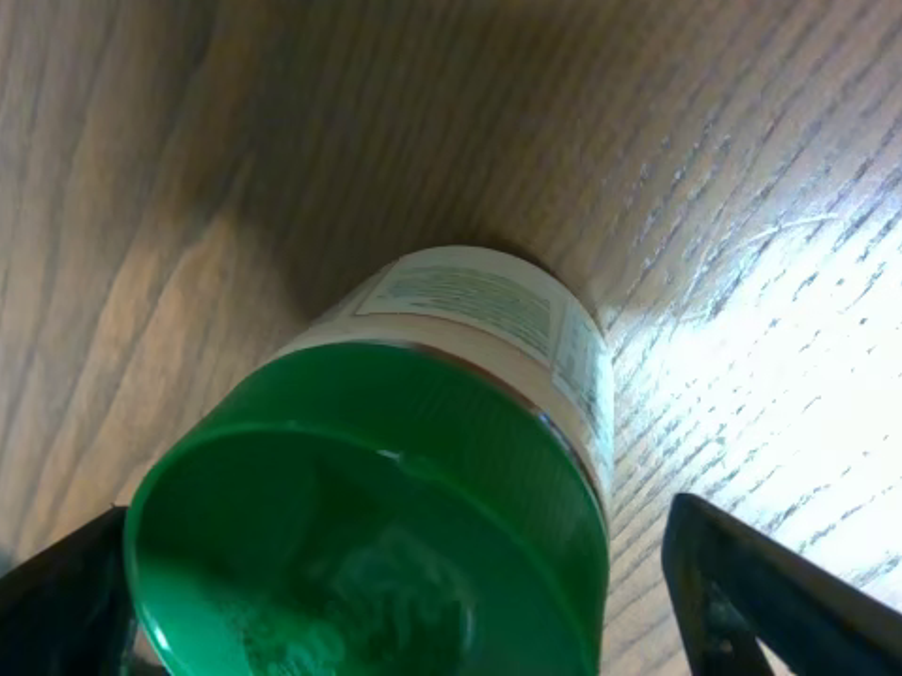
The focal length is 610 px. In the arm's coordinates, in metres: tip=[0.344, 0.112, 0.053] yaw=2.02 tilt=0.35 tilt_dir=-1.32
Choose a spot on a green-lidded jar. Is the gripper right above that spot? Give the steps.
Green-lidded jar: at (368, 531)
Where the gripper would land: (392, 558)
Gap right in the picture ~ 0.003 m
Gap up in the picture ~ 0.018 m
Picture right, in the arm's axes = (cos(yaw), sin(yaw)) = (cos(2.02), sin(2.02)) = (-0.434, 0.901)
Picture up, in the arm's axes = (-sin(yaw), cos(yaw)) = (-0.901, -0.434)
Move = gap right * picture right + gap up * picture up = 0.003 * (-0.434, 0.901) + 0.018 * (-0.901, -0.434) = (-0.018, -0.005) m
Target = tip + move = (0.344, 0.112) + (-0.018, -0.005) = (0.326, 0.107) m
Distance to move = sqrt((-0.018)**2 + (-0.005)**2) = 0.019 m
Lined up (within 0.02 m)? 0.019 < 0.02, so yes
